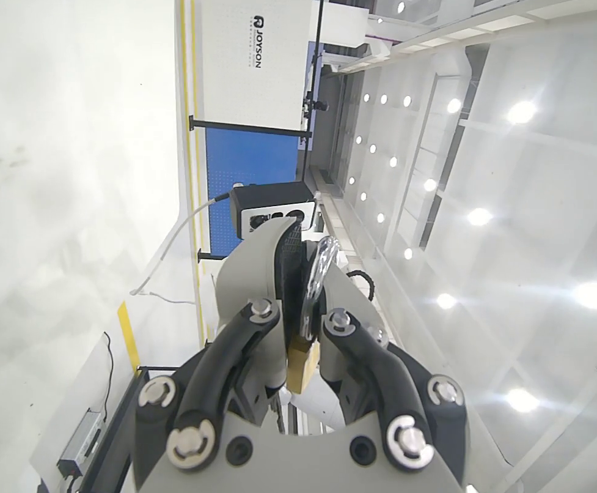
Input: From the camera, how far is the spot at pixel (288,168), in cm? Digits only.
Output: 325
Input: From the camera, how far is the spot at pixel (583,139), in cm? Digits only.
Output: 493
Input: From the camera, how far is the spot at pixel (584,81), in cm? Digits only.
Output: 486
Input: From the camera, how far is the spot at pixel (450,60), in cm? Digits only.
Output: 798
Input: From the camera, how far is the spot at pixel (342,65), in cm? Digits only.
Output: 1120
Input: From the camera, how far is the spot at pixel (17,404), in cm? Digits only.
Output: 23
